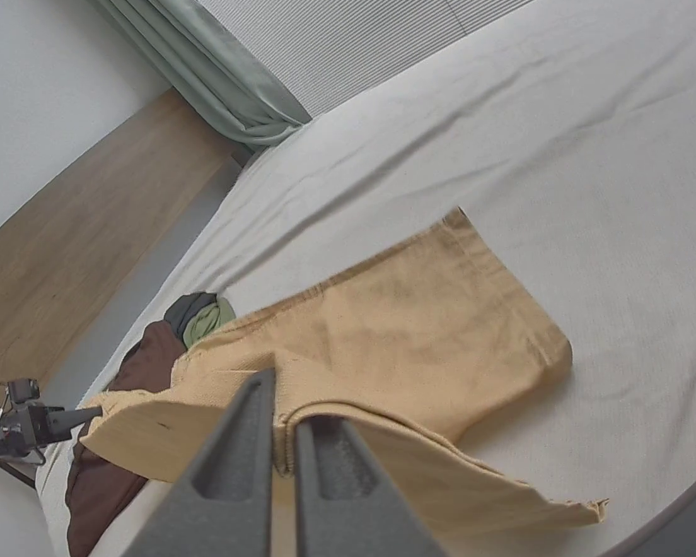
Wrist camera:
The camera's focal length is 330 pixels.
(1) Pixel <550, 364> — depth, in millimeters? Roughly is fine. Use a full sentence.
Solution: From where the picture was taken, pixel <550, 364> is about 218 mm away.
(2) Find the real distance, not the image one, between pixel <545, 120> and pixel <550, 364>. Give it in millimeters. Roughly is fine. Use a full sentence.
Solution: The Euclidean distance from pixel <545, 120> to pixel <550, 364> measures 346 mm.
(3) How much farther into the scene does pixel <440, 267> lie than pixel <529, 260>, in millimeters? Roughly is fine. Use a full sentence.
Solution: From the camera, pixel <440, 267> is more distant than pixel <529, 260> by 61 mm.
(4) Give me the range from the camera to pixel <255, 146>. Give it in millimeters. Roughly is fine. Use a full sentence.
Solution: Pixel <255, 146> is at a depth of 1263 mm.
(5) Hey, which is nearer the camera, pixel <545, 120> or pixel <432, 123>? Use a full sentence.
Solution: Checking pixel <545, 120> against pixel <432, 123>, the one with less depth is pixel <545, 120>.
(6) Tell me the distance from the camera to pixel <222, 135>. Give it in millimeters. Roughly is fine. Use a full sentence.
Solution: The scene depth at pixel <222, 135> is 1220 mm.
